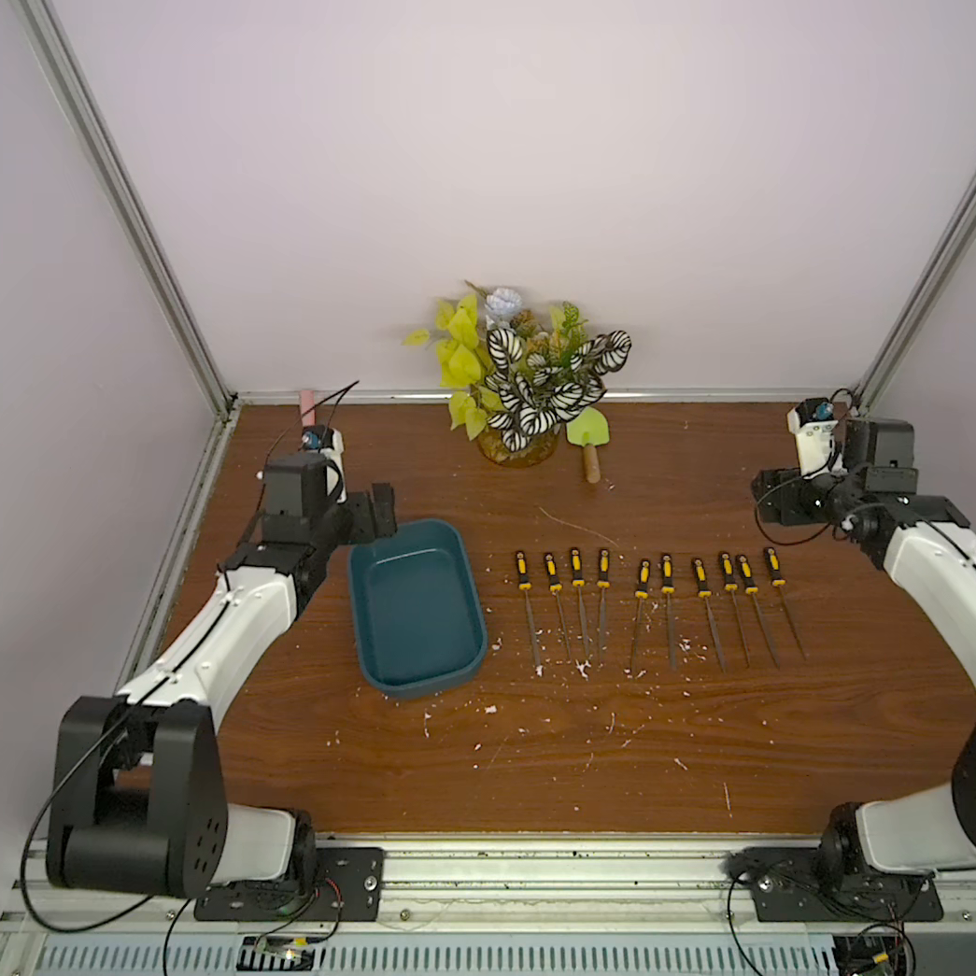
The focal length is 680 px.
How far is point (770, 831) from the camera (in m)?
0.79
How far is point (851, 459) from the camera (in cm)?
69.9
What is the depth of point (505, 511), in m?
1.08
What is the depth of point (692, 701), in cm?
88.6
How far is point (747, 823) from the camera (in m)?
0.80
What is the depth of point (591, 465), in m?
1.11
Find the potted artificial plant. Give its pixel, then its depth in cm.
(513, 377), 90.1 cm
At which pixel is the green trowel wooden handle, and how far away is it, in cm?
(591, 431), 119.3 cm
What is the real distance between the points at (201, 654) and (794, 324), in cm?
103.9
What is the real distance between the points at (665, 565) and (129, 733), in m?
0.73
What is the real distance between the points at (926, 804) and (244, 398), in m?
1.19
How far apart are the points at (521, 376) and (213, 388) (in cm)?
64.8
